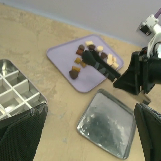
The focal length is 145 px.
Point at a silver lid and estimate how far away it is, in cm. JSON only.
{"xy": [108, 124], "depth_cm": 47.9}
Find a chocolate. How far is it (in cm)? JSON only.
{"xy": [73, 74], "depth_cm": 50.9}
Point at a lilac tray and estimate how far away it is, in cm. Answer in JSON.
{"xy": [61, 58], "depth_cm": 54.6}
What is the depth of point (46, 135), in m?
0.384
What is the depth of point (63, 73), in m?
0.507
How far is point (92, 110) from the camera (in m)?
0.482
